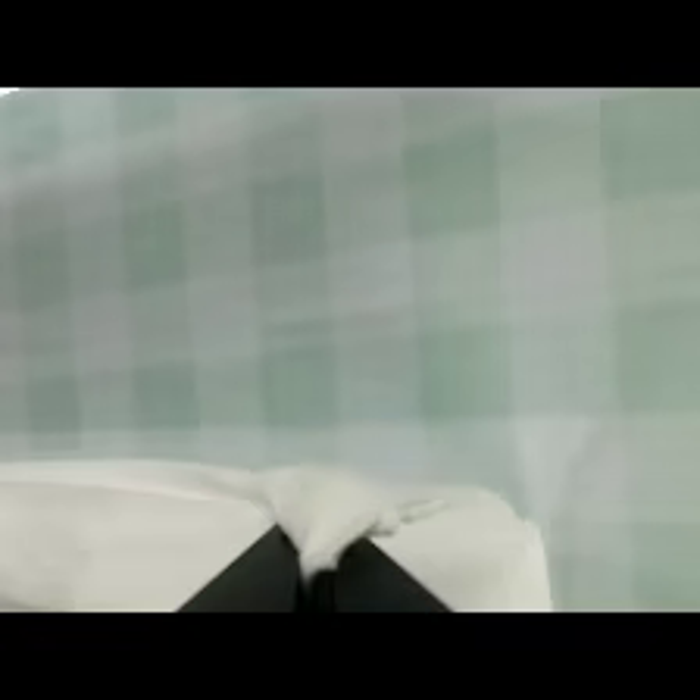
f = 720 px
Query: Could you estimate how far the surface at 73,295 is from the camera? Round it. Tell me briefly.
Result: Measured from the camera, the surface at 73,295 is 0.40 meters away.
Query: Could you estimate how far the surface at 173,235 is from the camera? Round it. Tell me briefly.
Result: Measured from the camera, the surface at 173,235 is 0.37 meters away.
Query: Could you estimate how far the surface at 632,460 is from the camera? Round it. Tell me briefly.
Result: Measured from the camera, the surface at 632,460 is 0.28 meters away.
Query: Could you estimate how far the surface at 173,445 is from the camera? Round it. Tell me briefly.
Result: Measured from the camera, the surface at 173,445 is 0.38 meters away.
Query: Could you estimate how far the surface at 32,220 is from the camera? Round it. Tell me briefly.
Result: Measured from the camera, the surface at 32,220 is 0.41 meters away.
